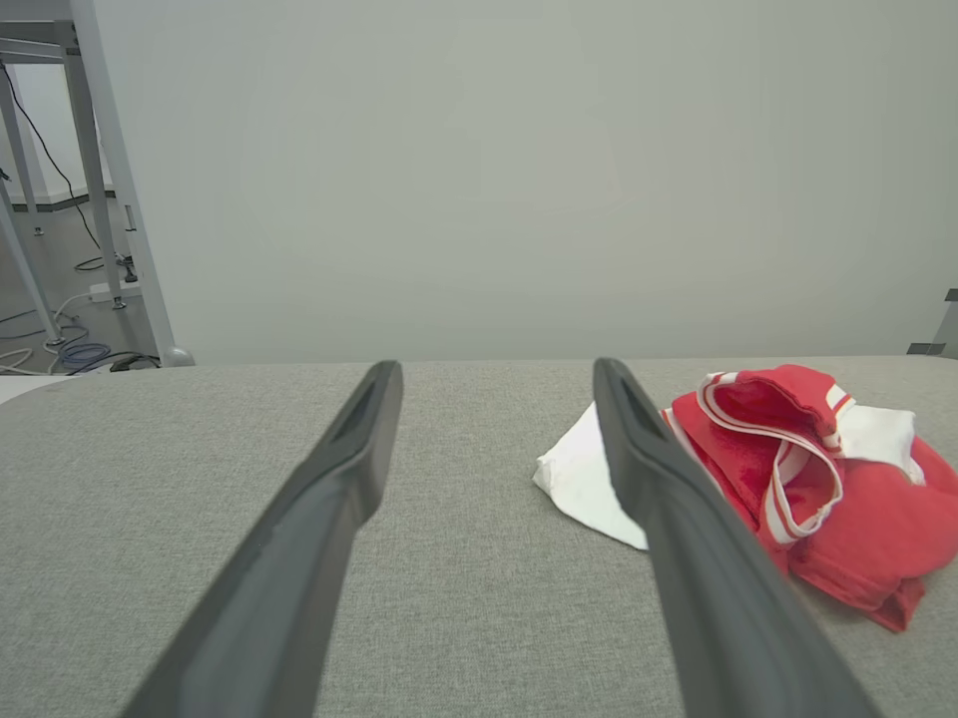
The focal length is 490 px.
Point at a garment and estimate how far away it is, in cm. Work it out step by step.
Position in the image: (798, 499)
Edge pixels: (752, 371), (923, 593)
Size in pixels = √((923 - 752)² + (593 - 371)²) = 280 px
Actual size ≈ 14.1 cm
Distance = focal length · actual size / size in pixels = 490 · 14.1 / 280 = 24.7 cm
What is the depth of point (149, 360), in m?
1.10
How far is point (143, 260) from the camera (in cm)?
66.2
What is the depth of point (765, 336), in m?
0.73
